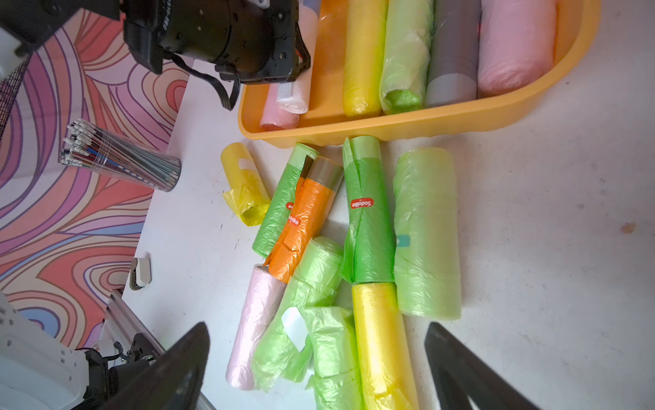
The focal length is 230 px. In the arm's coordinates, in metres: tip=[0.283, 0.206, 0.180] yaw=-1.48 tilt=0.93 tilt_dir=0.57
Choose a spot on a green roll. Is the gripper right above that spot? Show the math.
Green roll: at (426, 268)
Spot straight below the gripper: (398, 311)
Error right in the image ≈ 0.030 m
Error up in the image ≈ 0.033 m
Image right, in the arm's axes = (cos(yaw), sin(yaw)) = (cos(-1.48), sin(-1.48)) = (0.091, -0.996)
Image up, in the arm's axes = (-sin(yaw), cos(yaw)) = (0.996, 0.091)
Move = error right * image right + error up * image up = 0.030 * (0.091, -0.996) + 0.033 * (0.996, 0.091) = (0.036, -0.027) m
New position = tip + move = (0.283, 0.206) + (0.036, -0.027) = (0.319, 0.179) m
Length of the move = sqrt(0.036^2 + (-0.027)^2) = 0.045 m
Lined up (within 0.02 m)? 0.045 >= 0.02, so no
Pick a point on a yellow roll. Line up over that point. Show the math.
Yellow roll: at (387, 376)
Spot straight below the gripper: (398, 311)
Error right in the image ≈ -0.011 m
Error up in the image ≈ -0.047 m
Image right, in the arm's axes = (cos(yaw), sin(yaw)) = (cos(-1.48), sin(-1.48)) = (0.091, -0.996)
Image up, in the arm's axes = (-sin(yaw), cos(yaw)) = (0.996, 0.091)
Move = error right * image right + error up * image up = -0.011 * (0.091, -0.996) + (-0.047) * (0.996, 0.091) = (-0.048, 0.007) m
New position = tip + move = (0.283, 0.206) + (-0.048, 0.007) = (0.235, 0.213) m
Length of the move = sqrt((-0.048)^2 + 0.007^2) = 0.049 m
Already lined up (within 0.02 m)? 0.049 >= 0.02, so no
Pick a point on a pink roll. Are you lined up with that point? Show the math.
Pink roll: at (264, 295)
Spot straight below the gripper: (398, 311)
Error right in the image ≈ -0.155 m
Error up in the image ≈ 0.010 m
Image right, in the arm's axes = (cos(yaw), sin(yaw)) = (cos(-1.48), sin(-1.48)) = (0.091, -0.996)
Image up, in the arm's axes = (-sin(yaw), cos(yaw)) = (0.996, 0.091)
Move = error right * image right + error up * image up = -0.155 * (0.091, -0.996) + 0.010 * (0.996, 0.091) = (-0.004, 0.155) m
New position = tip + move = (0.283, 0.206) + (-0.004, 0.155) = (0.279, 0.361) m
Length of the move = sqrt((-0.004)^2 + 0.155^2) = 0.155 m
Lined up (within 0.02 m)? 0.155 >= 0.02, so no
